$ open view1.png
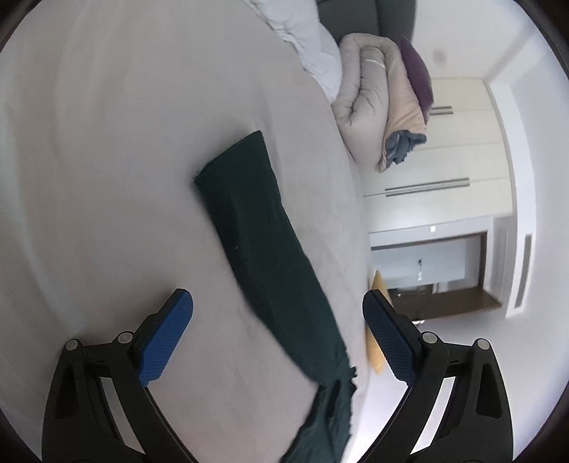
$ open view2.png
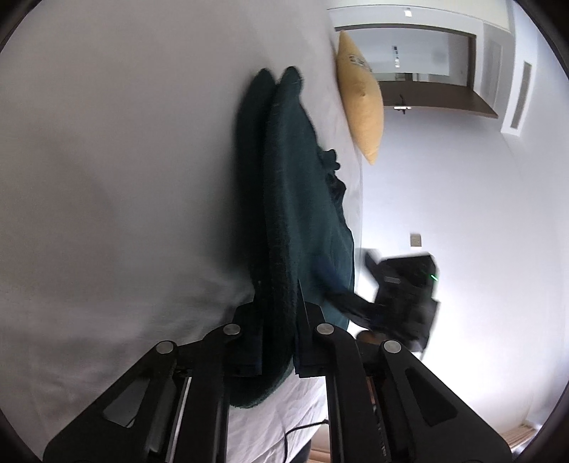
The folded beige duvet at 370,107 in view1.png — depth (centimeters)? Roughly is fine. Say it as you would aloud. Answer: Eighty-three centimetres.
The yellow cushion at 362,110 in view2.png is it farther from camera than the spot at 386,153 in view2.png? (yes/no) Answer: No.
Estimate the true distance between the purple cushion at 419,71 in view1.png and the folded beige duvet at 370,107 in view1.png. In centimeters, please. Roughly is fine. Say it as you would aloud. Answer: Forty-one centimetres.
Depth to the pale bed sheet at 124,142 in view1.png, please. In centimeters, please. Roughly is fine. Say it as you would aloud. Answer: Ten centimetres.
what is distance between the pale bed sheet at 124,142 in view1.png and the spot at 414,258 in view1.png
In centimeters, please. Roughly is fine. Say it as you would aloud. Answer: Four hundred thirty-one centimetres.
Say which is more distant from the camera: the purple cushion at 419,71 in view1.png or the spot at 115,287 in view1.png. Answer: The purple cushion at 419,71 in view1.png.
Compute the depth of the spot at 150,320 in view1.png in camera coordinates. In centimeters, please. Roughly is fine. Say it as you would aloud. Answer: Eight centimetres.
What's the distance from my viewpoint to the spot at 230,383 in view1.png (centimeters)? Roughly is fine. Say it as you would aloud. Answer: Fifteen centimetres.
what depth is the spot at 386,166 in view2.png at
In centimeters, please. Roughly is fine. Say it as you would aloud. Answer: One hundred seventy centimetres.
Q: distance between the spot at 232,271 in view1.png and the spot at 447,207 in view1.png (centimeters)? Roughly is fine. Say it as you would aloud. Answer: Two hundred forty-five centimetres.
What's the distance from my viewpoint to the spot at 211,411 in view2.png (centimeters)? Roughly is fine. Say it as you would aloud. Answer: Four centimetres.
